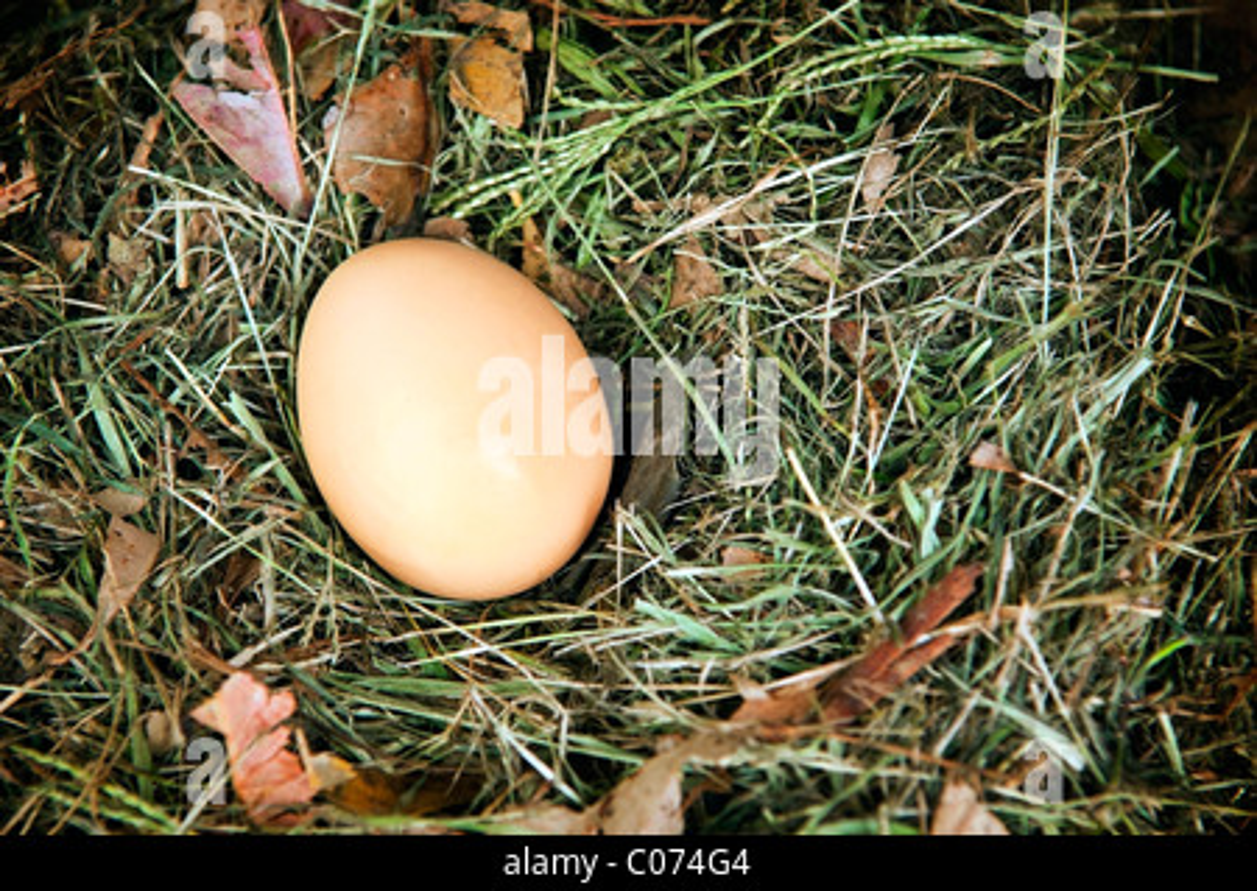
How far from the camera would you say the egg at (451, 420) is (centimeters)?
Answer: 21.0 centimeters from the camera.
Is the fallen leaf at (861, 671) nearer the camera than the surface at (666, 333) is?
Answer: yes
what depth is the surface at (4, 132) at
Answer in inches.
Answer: That's 9.3 inches.
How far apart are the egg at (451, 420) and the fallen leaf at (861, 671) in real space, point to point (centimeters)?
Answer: Roughly 7.1 centimeters in a straight line.
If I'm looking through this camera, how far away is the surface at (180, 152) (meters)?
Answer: About 0.240 meters.
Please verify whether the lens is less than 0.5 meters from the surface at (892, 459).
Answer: yes
